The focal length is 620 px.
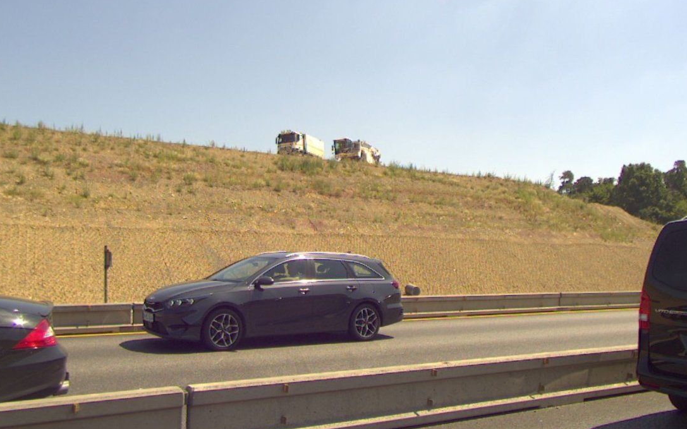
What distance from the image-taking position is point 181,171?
51.6m

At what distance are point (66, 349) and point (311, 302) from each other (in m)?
5.33

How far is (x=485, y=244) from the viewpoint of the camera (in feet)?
177

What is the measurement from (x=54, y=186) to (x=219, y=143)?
19253 millimetres

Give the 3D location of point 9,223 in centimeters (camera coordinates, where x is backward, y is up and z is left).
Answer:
(-3383, -49, 1882)

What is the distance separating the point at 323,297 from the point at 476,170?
7229 centimetres

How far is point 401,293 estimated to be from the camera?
11197mm

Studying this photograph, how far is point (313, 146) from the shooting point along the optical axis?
74.5m

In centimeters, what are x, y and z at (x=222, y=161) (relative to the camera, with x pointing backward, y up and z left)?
(-5675, 464, 1110)

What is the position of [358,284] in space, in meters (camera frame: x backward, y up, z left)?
(-10.65, -1.16, -0.26)

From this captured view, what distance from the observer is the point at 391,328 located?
1097 cm

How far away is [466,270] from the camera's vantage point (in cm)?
4819

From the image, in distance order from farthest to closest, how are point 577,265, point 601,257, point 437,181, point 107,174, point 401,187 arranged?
point 437,181 → point 401,187 → point 601,257 → point 577,265 → point 107,174

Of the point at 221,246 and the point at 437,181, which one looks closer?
the point at 221,246

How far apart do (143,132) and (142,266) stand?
79.0 feet

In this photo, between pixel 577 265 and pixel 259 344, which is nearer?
pixel 259 344

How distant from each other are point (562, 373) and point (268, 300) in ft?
15.1

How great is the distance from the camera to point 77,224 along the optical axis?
36.1m

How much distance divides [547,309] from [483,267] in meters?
34.1

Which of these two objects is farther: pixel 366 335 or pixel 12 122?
pixel 12 122

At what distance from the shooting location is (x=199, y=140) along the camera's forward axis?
197ft

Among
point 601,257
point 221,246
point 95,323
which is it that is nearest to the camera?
point 95,323

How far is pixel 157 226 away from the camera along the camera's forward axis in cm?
3891
